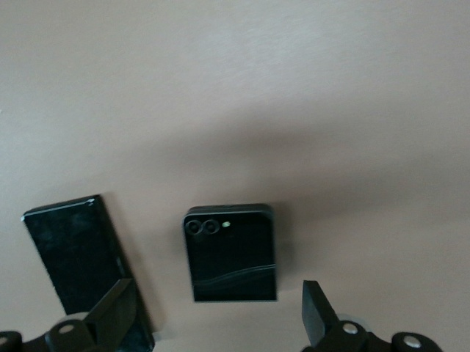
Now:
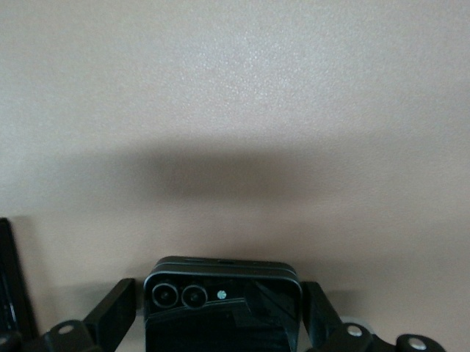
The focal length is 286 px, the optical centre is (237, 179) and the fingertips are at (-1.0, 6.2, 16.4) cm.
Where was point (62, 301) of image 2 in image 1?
[137, 239]
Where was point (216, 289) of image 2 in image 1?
[223, 221]
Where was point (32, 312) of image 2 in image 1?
[120, 246]
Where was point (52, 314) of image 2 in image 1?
[132, 247]
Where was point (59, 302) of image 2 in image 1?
[135, 240]
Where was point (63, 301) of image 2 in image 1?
[138, 239]
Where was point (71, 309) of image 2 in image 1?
[143, 243]
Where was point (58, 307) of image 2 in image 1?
[135, 243]
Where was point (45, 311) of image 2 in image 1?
[127, 245]
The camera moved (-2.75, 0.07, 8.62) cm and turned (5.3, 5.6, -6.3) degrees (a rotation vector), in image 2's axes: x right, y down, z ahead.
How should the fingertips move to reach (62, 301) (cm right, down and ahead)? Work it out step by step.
Same point in image 1: (137, 239)
Lens distortion: small
Corrected for the turn = (137, 239) rotated by (-5.3, -5.6, 6.3) degrees = (94, 257)
Shift in y = 257 - 301 = -44 px
Pixels from centre = 257 - 179 = 78 px
Depth = (focal length × move down - pixels from centre × move ahead) / shift = (286 × 0.07 - 78 × 8.62) / (-44) = (20.02 - 672.36) / (-44) = -652.34 / (-44) = 14.8 cm
Right of the camera ≈ -9.2 cm
Down from the camera ≈ 6.4 cm
Offset = (right, down, depth) - fingertips = (-9.2, 6.4, 14.8) - (-1.0, 6.2, 16.4) = (-8.2, 0.2, -1.6) cm
Between the fingers? no
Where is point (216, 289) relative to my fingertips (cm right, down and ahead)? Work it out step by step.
Same point in image 1: (223, 221)
Lens distortion: small
Corrected for the turn = (223, 221) rotated by (-5.3, -5.6, 6.3) degrees = (188, 246)
Shift in y = 246 - 289 = -43 px
Pixels from centre = 246 - 179 = 67 px
Depth = (focal length × move down - pixels from centre × move ahead) / shift = (286 × 0.07 - 67 × 8.62) / (-43) = (20.02 - 577.54) / (-43) = -557.52 / (-43) = 13.0 cm
Right of the camera = (x - centre x) × depth / focal length = (216 - 237) × 13.0 / 286 = -1.0 cm
Down from the camera = (y - centre y) × depth / focal length = (289 - 179) × 13.0 / 286 = 5.0 cm
Offset = (right, down, depth) - fingertips = (-1.0, 5.0, 13.0) - (-1.0, 6.2, 16.4) = (0.0, -1.2, -3.4) cm
Between the fingers? maybe
